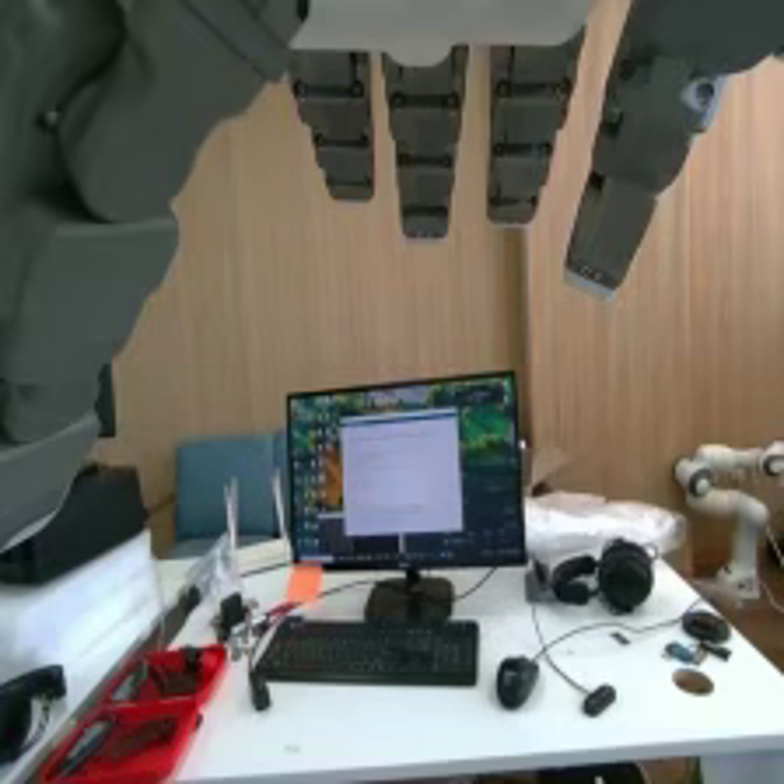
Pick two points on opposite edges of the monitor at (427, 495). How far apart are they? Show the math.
Real span ≈ 52.8 cm
Edges: (293, 503), (520, 491)
Apparent span = √((520 − 293)² + (503 − 491)²) = 227 px
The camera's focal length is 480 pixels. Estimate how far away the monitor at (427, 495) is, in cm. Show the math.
Distance = focal length × real span ÷ apparent span = 480 × 52.8 ÷ 227 = 111.6 cm
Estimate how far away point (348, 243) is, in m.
2.78
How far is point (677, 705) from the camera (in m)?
0.77
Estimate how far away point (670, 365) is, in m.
2.55
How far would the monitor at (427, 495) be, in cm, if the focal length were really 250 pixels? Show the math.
Distance = focal length × real span ÷ apparent span = 250 × 52.8 ÷ 227 = 58.1 cm
